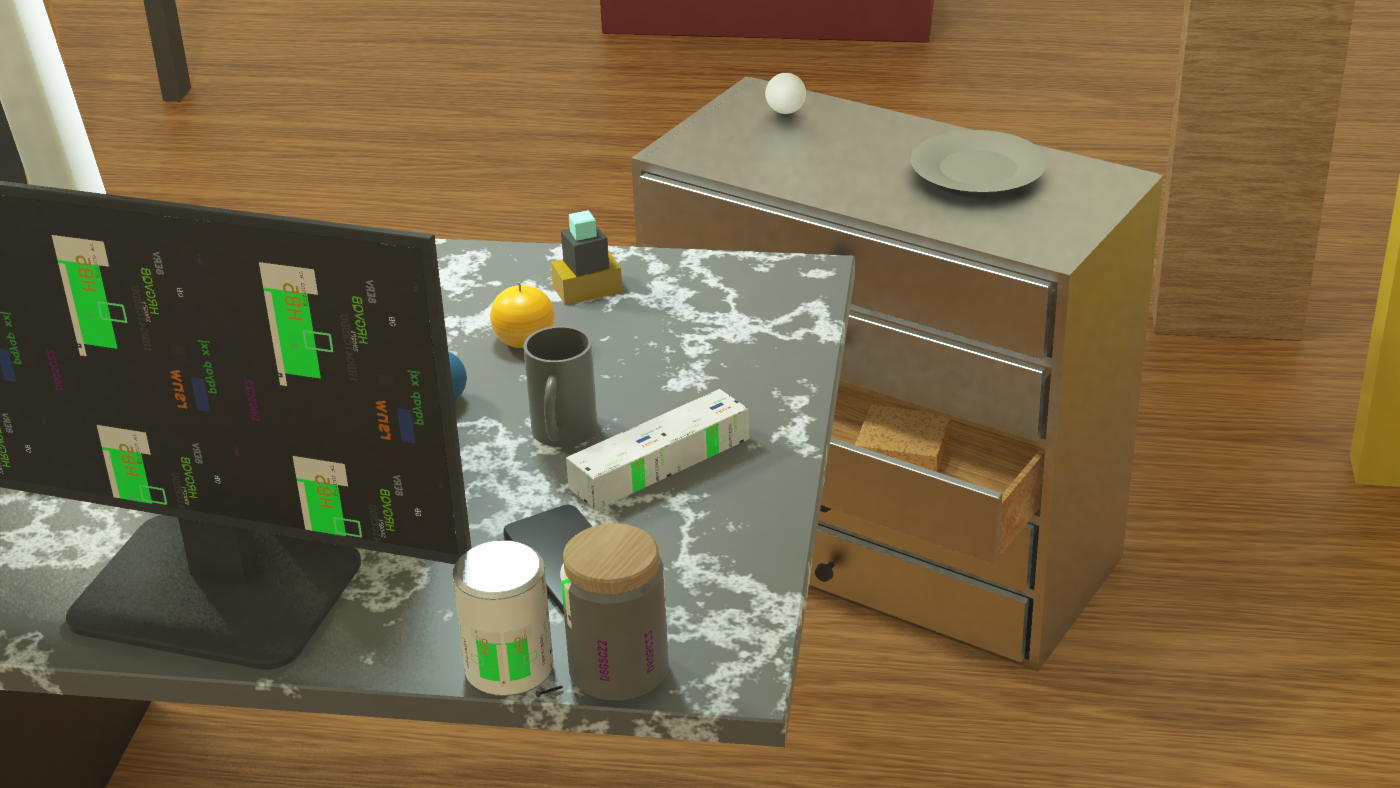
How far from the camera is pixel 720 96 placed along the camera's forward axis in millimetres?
2906

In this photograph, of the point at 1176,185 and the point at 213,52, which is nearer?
the point at 1176,185

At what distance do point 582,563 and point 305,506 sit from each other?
0.257 meters

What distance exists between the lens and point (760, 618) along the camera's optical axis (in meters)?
1.739

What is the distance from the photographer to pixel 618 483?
1877 mm

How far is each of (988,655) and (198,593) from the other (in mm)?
1369

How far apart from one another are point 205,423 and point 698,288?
682mm

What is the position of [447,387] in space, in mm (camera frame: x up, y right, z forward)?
(5, -197, 1581)

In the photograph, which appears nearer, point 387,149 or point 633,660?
point 633,660

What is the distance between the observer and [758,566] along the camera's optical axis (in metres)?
1.799

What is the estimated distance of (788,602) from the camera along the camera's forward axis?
5.760 ft

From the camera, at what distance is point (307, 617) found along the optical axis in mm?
1743

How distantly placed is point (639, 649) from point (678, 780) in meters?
1.068

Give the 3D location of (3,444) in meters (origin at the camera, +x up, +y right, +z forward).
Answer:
(-0.044, -0.606, 1.763)

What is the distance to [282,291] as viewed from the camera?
5.172ft

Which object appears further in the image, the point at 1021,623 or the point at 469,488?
the point at 1021,623

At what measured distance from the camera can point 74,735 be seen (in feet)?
8.433
